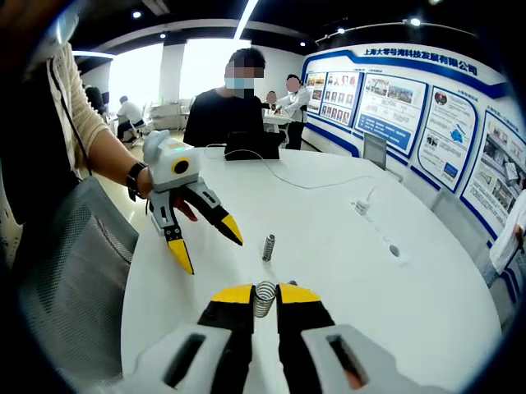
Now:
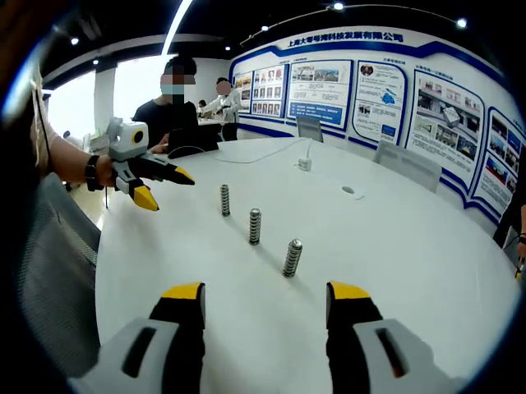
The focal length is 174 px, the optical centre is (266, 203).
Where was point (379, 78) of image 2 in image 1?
[451, 110]
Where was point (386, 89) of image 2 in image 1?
[457, 125]
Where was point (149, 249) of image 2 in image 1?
[182, 277]
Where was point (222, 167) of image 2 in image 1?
[278, 187]
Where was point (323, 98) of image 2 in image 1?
[394, 117]
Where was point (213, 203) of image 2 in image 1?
[257, 241]
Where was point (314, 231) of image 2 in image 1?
[343, 302]
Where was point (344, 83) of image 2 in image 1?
[417, 107]
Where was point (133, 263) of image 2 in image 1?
[165, 286]
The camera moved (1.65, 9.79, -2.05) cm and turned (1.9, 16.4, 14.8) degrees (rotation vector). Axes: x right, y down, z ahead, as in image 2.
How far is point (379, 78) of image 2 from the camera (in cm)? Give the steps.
Same point in image 1: (451, 110)
Lens distortion: too large to triangulate
Depth ≈ 129.7 cm
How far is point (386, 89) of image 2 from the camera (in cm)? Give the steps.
Same point in image 1: (457, 125)
Lens distortion: too large to triangulate
Depth ≈ 129.7 cm
